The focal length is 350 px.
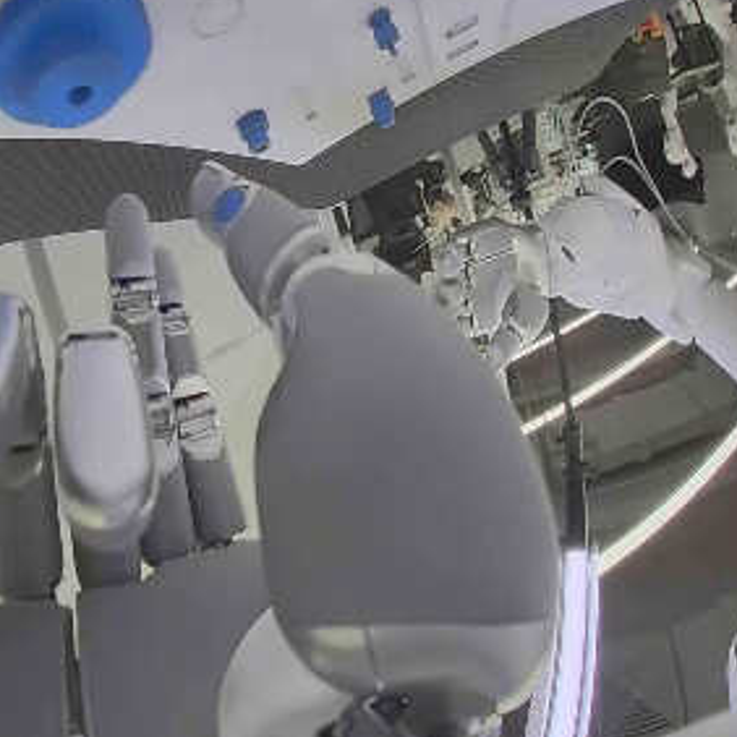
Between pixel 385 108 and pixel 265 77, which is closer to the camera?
pixel 265 77

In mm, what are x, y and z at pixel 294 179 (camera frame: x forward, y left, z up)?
(437, 91, 202)

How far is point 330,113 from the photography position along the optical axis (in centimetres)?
27.5

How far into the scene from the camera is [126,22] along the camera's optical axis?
7.3 cm

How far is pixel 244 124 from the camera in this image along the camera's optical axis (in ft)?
0.668

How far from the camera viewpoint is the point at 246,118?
0.203 metres

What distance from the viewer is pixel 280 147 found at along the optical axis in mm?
299

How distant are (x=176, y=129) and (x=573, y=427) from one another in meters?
0.877

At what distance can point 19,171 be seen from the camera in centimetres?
11.8

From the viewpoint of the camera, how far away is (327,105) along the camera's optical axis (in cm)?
25.8

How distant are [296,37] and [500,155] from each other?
780 mm

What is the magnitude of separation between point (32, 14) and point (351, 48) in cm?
18.6

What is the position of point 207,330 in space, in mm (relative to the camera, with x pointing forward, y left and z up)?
(1128, 549, 102)

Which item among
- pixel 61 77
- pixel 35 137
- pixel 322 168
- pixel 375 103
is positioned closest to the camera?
pixel 61 77

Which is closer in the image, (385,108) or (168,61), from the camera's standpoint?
(168,61)

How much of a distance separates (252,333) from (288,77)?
4.022 ft

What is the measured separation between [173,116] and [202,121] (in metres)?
0.025

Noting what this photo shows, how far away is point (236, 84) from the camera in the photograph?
0.166 m

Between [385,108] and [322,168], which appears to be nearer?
[385,108]

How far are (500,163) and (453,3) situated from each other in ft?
2.322

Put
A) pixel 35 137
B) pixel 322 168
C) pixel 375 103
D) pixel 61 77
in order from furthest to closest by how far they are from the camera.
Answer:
1. pixel 322 168
2. pixel 375 103
3. pixel 35 137
4. pixel 61 77

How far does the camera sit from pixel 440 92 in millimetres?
350

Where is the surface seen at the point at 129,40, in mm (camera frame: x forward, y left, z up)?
(79, 74, 91)
